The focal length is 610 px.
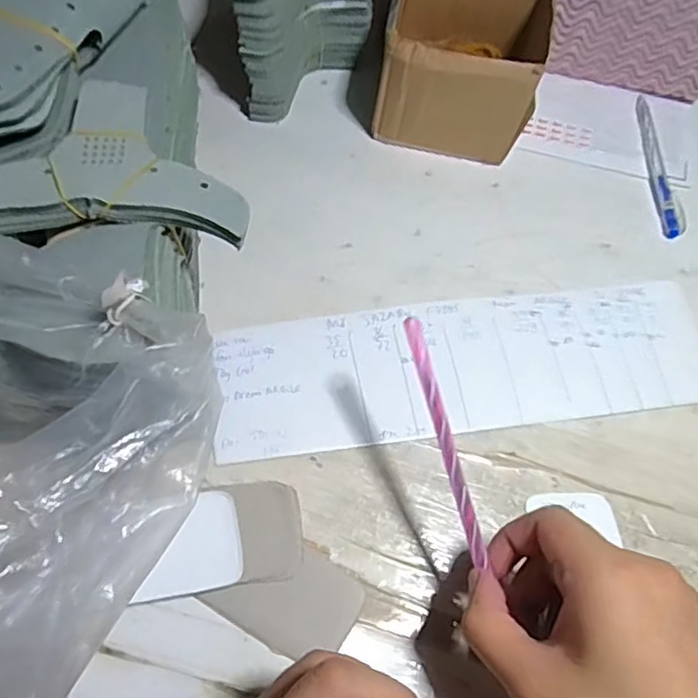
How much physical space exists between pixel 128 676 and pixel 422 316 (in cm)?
27.1

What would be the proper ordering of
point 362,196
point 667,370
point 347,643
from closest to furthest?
point 347,643 → point 667,370 → point 362,196

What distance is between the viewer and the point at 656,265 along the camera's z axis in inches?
17.74

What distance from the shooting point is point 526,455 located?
14.43 inches

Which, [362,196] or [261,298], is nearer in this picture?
[261,298]

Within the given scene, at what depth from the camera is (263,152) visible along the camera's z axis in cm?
46.8

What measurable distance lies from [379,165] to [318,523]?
0.271 m

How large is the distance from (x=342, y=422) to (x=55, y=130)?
0.213 metres

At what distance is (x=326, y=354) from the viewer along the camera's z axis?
0.384m

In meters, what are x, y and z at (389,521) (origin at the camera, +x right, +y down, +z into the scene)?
(0.022, 0.100, 0.339)

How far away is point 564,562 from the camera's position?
0.250 meters

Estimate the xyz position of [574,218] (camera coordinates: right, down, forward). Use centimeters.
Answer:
(15.9, -8.9, 46.4)

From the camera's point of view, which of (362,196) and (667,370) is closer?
(667,370)

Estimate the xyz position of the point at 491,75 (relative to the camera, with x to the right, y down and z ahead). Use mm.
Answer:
(88, -169, 422)

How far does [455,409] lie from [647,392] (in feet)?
0.401

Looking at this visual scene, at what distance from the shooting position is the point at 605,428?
1.247ft

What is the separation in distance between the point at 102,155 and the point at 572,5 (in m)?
0.372

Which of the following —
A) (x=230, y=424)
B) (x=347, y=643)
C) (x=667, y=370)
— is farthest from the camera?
(x=667, y=370)

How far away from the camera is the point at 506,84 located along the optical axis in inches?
16.77

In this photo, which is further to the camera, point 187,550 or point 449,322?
point 449,322

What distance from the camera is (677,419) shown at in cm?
38.8

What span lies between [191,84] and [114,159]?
0.090 meters

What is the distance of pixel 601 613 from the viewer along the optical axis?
0.231 m
